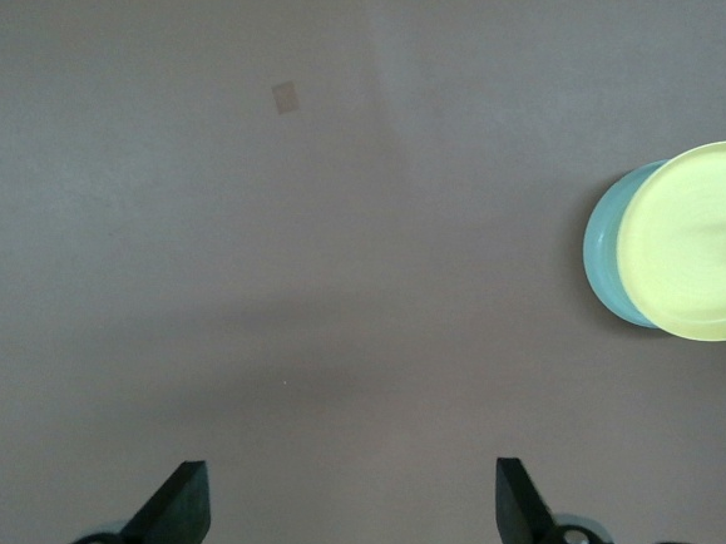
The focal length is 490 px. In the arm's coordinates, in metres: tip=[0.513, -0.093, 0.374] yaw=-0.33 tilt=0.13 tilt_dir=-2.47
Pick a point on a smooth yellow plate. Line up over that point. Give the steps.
Smooth yellow plate: pixel (700, 235)
Going straight down, the gripper lands at: (399, 274)
Error right in the image ≈ 0.290 m
Error up in the image ≈ 0.046 m
Image right, in the arm's axes = (cos(yaw), sin(yaw)) = (cos(-0.33), sin(-0.33)) = (0.946, -0.324)
Image up, in the arm's axes = (-sin(yaw), cos(yaw)) = (0.324, 0.946)
Move = error right × image right + error up × image up = 0.290 × (0.946, -0.324) + 0.046 × (0.324, 0.946) = (0.289, -0.050) m
New position = tip + move = (0.513, -0.093) + (0.289, -0.050) = (0.802, -0.143) m
Distance to move = √(0.289² + (-0.050)²) = 0.293 m
Lined up before moving (within 0.02 m)? 0.293 ≥ 0.02, so no
